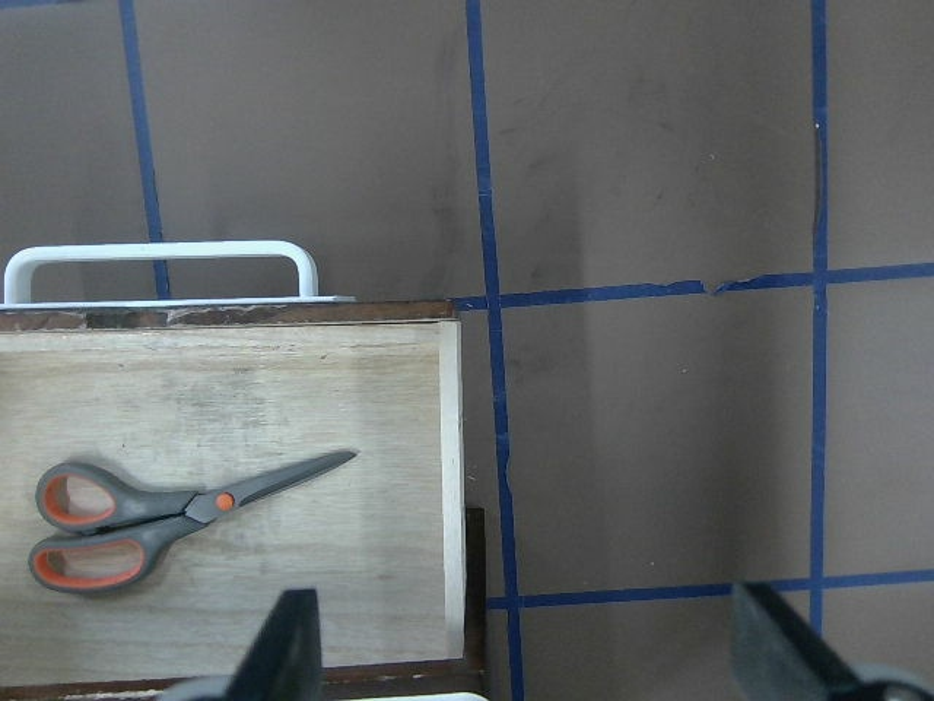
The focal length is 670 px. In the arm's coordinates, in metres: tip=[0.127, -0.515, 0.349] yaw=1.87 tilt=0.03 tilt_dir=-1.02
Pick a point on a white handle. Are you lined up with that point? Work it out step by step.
White handle: at (18, 278)
Going straight down, the gripper lands at: (502, 379)
Error right in the picture ~ -0.262 m
Error up in the picture ~ 0.081 m
Picture right, in the arm's axes = (cos(yaw), sin(yaw)) = (cos(1.87), sin(1.87)) = (-0.295, 0.956)
Picture up, in the arm's axes = (-sin(yaw), cos(yaw)) = (-0.956, -0.295)
Move = error right * picture right + error up * picture up = -0.262 * (-0.295, 0.956) + 0.081 * (-0.956, -0.295) = (0.000, -0.274) m
Target = tip + move = (0.127, -0.515) + (0.000, -0.274) = (0.127, -0.789) m
Distance to move = sqrt(0.000**2 + (-0.274)**2) = 0.274 m
Lined up (within 0.02 m)? 0.274 >= 0.02, so no
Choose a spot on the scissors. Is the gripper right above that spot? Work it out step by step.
Scissors: at (124, 526)
Going straight down, the gripper lands at: (502, 379)
Error right in the picture ~ -0.224 m
Error up in the picture ~ -0.064 m
Picture right, in the arm's axes = (cos(yaw), sin(yaw)) = (cos(1.87), sin(1.87)) = (-0.295, 0.956)
Picture up, in the arm's axes = (-sin(yaw), cos(yaw)) = (-0.956, -0.295)
Move = error right * picture right + error up * picture up = -0.224 * (-0.295, 0.956) + (-0.064) * (-0.956, -0.295) = (0.127, -0.195) m
Target = tip + move = (0.127, -0.515) + (0.127, -0.195) = (0.254, -0.710) m
Distance to move = sqrt(0.127**2 + (-0.195)**2) = 0.233 m
Lined up (within 0.02 m)? 0.233 >= 0.02, so no
